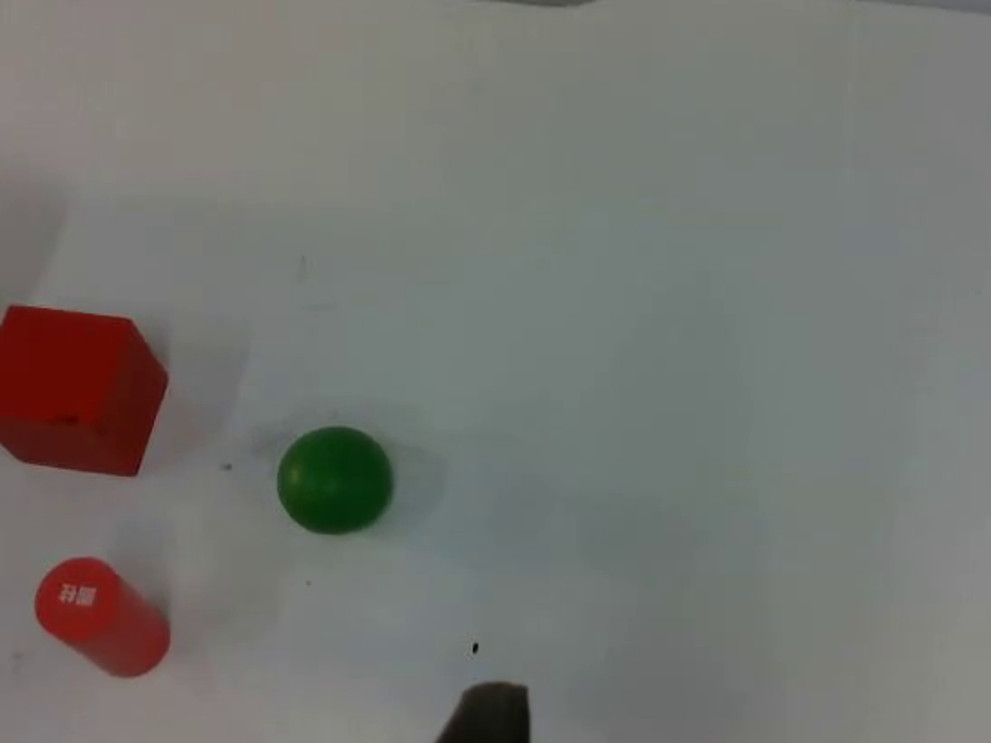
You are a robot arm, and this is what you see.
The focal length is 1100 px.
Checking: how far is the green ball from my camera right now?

41.8 cm

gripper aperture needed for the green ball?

4.4 cm

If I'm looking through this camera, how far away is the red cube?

41.7 cm

